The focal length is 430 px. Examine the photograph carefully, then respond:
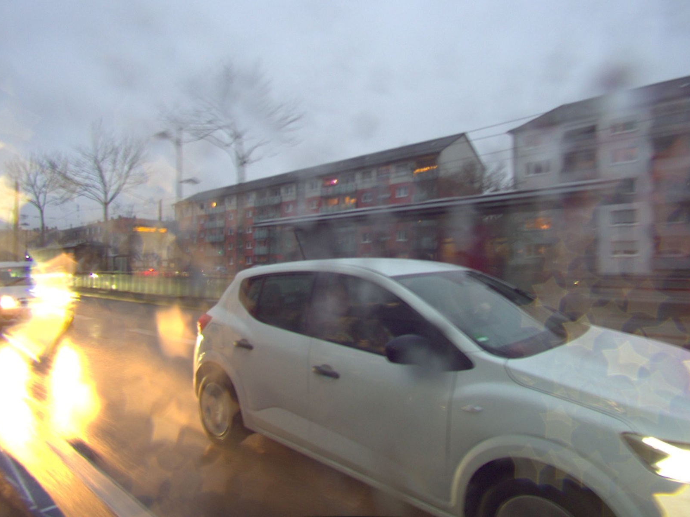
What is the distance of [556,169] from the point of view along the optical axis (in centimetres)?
4039

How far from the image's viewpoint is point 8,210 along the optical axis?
35940 mm

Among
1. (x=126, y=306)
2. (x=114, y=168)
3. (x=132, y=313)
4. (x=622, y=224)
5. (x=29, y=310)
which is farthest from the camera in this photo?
(x=622, y=224)

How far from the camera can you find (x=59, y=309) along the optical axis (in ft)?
38.1

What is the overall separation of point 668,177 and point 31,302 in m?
43.5

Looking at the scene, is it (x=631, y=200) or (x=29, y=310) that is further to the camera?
(x=29, y=310)

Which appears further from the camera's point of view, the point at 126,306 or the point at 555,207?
the point at 126,306

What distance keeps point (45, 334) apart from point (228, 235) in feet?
226

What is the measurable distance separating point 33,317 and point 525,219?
12.0 metres

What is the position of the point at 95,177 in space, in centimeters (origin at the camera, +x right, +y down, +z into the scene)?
(-1442, -454, 2524)

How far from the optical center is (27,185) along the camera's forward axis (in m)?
32.6

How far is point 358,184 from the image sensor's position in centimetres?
5725

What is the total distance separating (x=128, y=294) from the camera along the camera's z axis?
20273mm

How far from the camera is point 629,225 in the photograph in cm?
3628

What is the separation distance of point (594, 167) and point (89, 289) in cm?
4133

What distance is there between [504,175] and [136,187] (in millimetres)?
31163

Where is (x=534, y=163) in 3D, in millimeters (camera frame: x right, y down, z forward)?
(18757, -9074, 41977)

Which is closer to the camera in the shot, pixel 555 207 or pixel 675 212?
pixel 555 207

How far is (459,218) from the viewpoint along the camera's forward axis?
8.62 metres

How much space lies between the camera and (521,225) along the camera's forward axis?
775 centimetres

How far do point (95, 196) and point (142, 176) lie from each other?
285 centimetres

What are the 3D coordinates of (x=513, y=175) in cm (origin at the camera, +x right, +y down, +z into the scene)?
(1712, -817, 4317)

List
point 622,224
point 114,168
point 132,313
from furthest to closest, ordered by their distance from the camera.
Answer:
point 622,224, point 114,168, point 132,313
